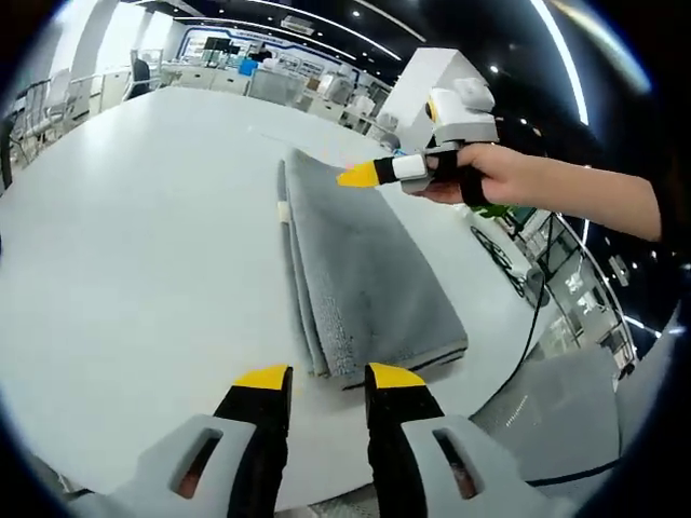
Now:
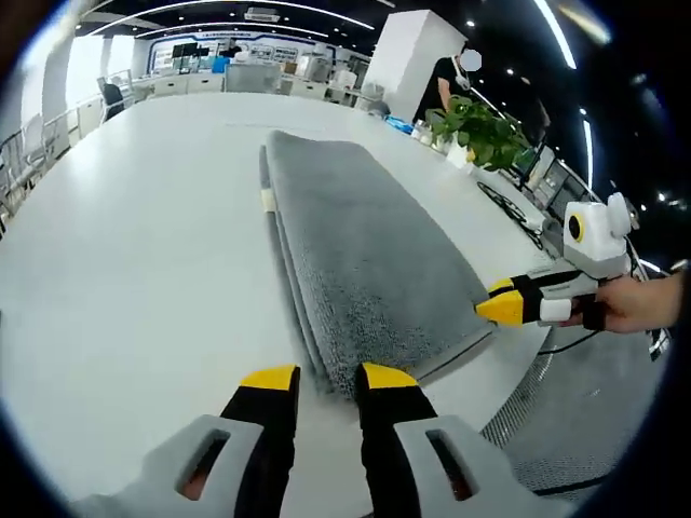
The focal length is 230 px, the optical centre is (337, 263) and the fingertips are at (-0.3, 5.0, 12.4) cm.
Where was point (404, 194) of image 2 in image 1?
[401, 228]
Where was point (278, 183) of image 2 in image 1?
[294, 198]
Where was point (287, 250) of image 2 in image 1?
[299, 260]
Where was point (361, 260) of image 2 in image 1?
[360, 280]
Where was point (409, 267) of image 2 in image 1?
[394, 289]
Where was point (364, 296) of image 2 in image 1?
[360, 309]
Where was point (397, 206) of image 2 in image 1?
[394, 238]
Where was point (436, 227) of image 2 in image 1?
[424, 261]
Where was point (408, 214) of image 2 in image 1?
[403, 246]
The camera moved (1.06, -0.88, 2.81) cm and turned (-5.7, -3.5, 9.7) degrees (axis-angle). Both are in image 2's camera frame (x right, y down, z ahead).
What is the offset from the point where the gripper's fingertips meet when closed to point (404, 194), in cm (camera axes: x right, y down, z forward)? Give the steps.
Same point in image 1: (401, 228)
Lens distortion: small
With the camera's turn undone = (401, 228) rotated by (5.7, 3.5, -9.7) degrees = (409, 191)
Disparity in x = 409 - 404 = 5 px, too small to triangulate
Estimated depth ≈ 28.8 cm
Right of the camera ≈ 8.9 cm
Down from the camera ≈ -9.1 cm
Offset = (right, down, depth) - fingertips = (8.9, -9.1, 28.8) - (-0.3, 5.0, 12.4) = (9.2, -14.1, 16.4) cm
Between the fingers? no
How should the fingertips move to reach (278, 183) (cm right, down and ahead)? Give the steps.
Same point in image 1: (294, 198)
Lens distortion: too large to triangulate
Estimated depth ≈ 22.3 cm
Right of the camera ≈ -6.2 cm
Down from the camera ≈ -8.2 cm
Offset = (right, down, depth) - fingertips = (-6.2, -8.2, 22.3) - (-0.3, 5.0, 12.4) = (-5.9, -13.2, 9.9) cm
Between the fingers? no
